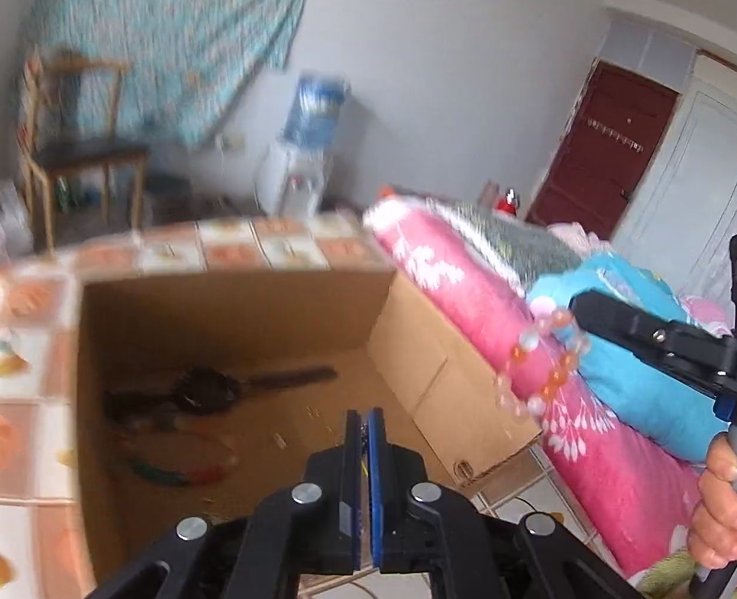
**Can you tell me which is farther away, the spot at pixel [335, 183] or the box @ [240, 363]?**
The spot at pixel [335, 183].

**closer to camera: the spot at pixel [442, 498] or the spot at pixel [454, 189]?**
The spot at pixel [442, 498].

**How far are the box @ [240, 363] and the spot at pixel [473, 77] from each other? Measure in meters.**
2.34 m.

**How far does the camera sit from the spot at pixel [582, 190]? Measure in meters.**
2.45 m.

**What is the depth value of the spot at pixel [226, 56]? Measure in meters.**
1.33 m.

**Give the depth of the spot at pixel [473, 77] relative to the camera. Measure in meters.**
1.95 m.

**Does the spot at pixel [563, 221] sit beyond the 1 m mark from the camera? (Y/N)**
Y.

**Please estimate how far the spot at pixel [454, 189] lies from the spot at pixel [335, 183]. Measure in meters.**
0.91 m.

